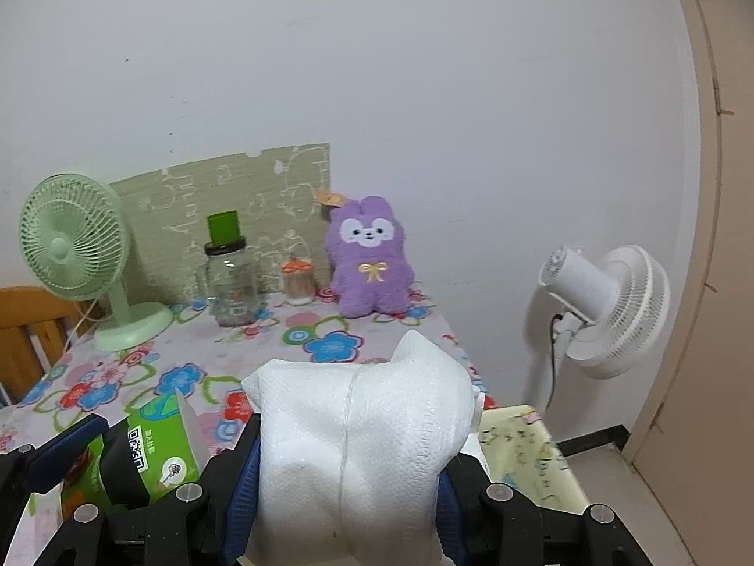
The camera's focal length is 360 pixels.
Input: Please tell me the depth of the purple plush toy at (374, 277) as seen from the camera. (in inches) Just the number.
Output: 22
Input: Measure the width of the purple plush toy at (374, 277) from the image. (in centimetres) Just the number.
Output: 12
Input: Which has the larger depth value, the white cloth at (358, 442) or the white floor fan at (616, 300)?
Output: white floor fan
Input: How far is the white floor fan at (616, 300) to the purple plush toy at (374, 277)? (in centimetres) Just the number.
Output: 47
